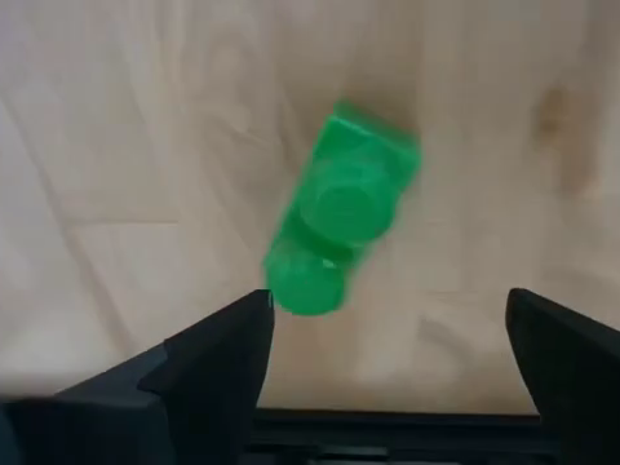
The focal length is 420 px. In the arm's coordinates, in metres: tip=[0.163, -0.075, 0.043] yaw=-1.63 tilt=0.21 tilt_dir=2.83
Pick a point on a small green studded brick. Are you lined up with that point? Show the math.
Small green studded brick: pixel (339, 209)
Spot straight below the gripper: (393, 213)
Error right in the picture ≈ -0.016 m
Error up in the picture ≈ 0.018 m
Picture right, in the arm's axes = (cos(yaw), sin(yaw)) = (cos(-1.63), sin(-1.63)) = (-0.059, -0.998)
Picture up, in the arm's axes = (-sin(yaw), cos(yaw)) = (0.998, -0.059)
Move = error right × picture right + error up × picture up = -0.016 × (-0.059, -0.998) + 0.018 × (0.998, -0.059) = (0.019, 0.015) m
Target = tip + move = (0.163, -0.075) + (0.019, 0.015) = (0.182, -0.060) m
Length of the move = √(0.019² + 0.015²) = 0.024 m
Lined up (within 0.02 m)? 0.024 ≥ 0.02, so no
